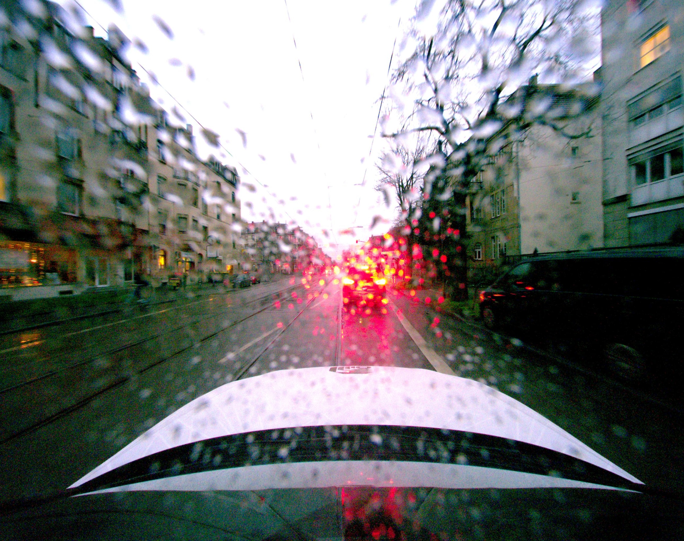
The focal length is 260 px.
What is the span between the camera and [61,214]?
15.9 meters

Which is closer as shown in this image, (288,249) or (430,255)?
(430,255)

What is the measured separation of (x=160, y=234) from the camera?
2431 cm

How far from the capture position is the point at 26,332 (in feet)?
25.0

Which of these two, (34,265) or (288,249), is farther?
(288,249)

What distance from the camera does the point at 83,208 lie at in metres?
17.0

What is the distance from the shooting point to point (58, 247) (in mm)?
16128

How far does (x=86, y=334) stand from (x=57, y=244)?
1388cm

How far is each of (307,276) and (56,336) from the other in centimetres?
4560

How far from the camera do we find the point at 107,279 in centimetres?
1935

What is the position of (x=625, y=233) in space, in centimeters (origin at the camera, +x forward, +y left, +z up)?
(1328, -1447, 183)

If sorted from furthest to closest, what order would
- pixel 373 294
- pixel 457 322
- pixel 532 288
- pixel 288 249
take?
pixel 288 249
pixel 373 294
pixel 457 322
pixel 532 288

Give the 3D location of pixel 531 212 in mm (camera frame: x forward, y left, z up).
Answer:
(21694, -15658, 4749)

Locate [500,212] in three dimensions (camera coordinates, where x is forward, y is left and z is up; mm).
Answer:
(23848, -14316, 5161)

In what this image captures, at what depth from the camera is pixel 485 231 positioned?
86.0 feet

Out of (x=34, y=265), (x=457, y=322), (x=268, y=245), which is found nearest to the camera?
(x=457, y=322)

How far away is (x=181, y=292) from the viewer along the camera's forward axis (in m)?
19.8

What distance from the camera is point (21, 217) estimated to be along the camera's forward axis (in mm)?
13794

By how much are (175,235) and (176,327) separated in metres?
23.4

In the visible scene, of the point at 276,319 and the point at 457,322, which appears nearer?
the point at 457,322

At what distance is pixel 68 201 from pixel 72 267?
491 centimetres

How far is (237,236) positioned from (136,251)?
69.6 feet

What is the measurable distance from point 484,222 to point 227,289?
2651 cm
